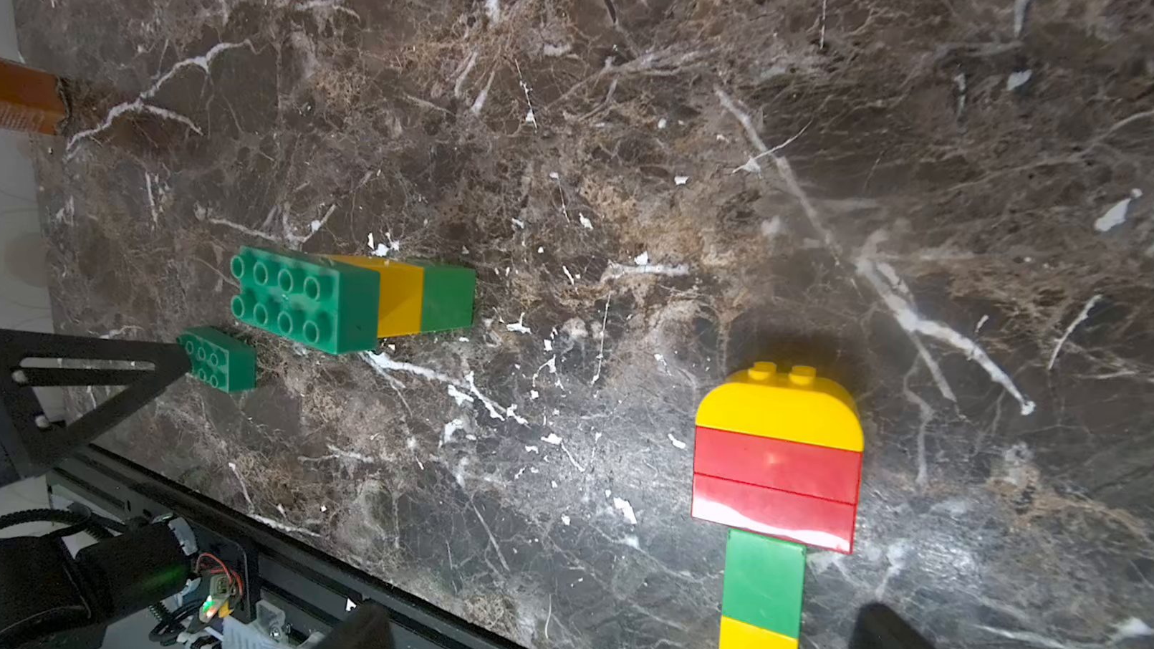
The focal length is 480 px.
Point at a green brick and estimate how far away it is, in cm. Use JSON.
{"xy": [311, 298], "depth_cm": 19.1}
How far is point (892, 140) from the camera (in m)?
0.188
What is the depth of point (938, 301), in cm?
18.9
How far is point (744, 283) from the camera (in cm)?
21.8
